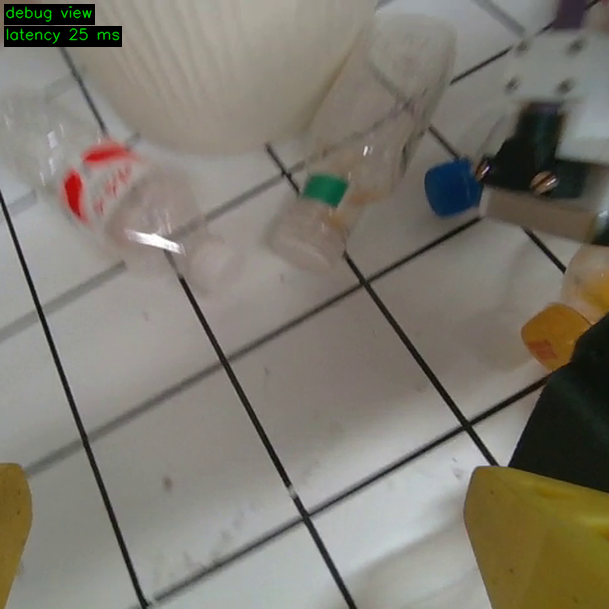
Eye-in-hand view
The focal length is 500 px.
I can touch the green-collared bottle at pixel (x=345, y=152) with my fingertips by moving 6.1 cm right, 2.1 cm up and 24.6 cm forward.
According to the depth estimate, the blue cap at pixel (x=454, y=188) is 28.1 cm from the camera.
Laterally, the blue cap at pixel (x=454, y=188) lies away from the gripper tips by 11.8 cm right.
